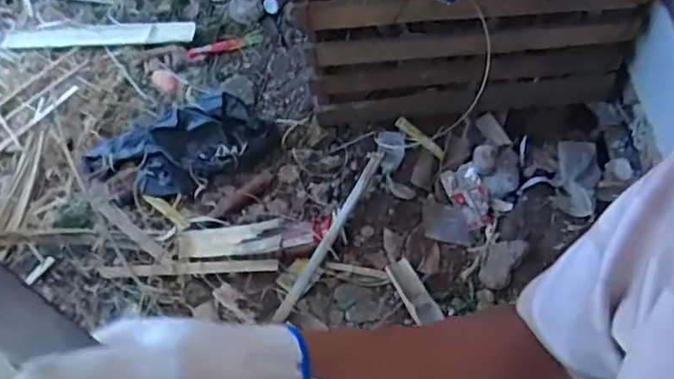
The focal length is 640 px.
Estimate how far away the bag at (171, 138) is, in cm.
121.3
